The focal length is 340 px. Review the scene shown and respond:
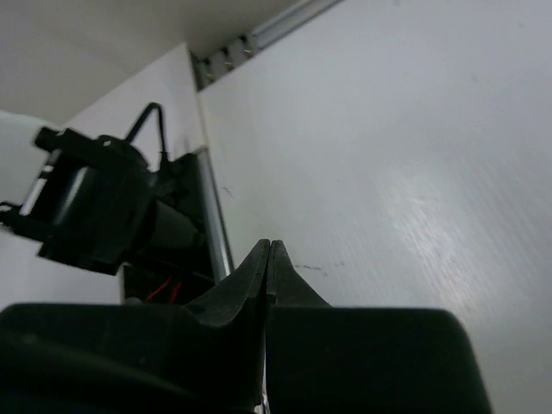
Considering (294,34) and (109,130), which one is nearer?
(294,34)

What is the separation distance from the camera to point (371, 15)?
337 millimetres

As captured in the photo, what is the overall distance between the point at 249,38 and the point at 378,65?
0.197m

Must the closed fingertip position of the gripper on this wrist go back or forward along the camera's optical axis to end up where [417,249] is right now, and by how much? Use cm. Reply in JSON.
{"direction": "forward", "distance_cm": 8.6}

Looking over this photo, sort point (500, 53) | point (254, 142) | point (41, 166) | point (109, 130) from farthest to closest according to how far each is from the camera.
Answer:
point (109, 130) → point (254, 142) → point (500, 53) → point (41, 166)

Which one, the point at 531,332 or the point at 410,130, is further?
the point at 410,130

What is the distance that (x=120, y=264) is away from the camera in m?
0.234

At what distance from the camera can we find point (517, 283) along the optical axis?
0.203 m

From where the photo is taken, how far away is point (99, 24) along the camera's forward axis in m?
0.419

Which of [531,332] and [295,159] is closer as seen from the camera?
[531,332]

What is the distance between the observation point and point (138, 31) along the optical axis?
437 mm

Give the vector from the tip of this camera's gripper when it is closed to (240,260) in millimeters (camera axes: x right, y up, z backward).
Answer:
(-32, -30, -145)

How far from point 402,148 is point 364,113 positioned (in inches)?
2.02

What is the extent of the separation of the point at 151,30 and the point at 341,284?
0.406 metres

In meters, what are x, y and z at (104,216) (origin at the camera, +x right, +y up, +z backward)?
(-0.111, -0.007, -0.209)

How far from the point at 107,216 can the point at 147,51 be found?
0.341 m

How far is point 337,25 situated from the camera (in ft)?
1.154

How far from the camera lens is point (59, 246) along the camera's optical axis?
0.196 meters

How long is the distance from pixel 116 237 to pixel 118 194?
0.028 meters

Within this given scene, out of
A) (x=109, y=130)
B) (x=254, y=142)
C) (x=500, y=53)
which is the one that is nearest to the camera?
(x=500, y=53)

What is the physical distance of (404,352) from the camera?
0.101 feet

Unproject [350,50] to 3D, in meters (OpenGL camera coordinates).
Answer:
(0.066, 0.152, -0.331)

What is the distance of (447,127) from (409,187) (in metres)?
0.057

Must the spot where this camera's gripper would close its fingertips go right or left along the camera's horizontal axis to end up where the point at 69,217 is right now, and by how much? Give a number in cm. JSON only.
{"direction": "left", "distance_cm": 11.7}

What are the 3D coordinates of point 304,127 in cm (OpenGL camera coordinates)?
(1.9, 7.3, -32.0)

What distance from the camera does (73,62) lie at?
448mm

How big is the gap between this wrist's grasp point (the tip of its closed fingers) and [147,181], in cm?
13.2
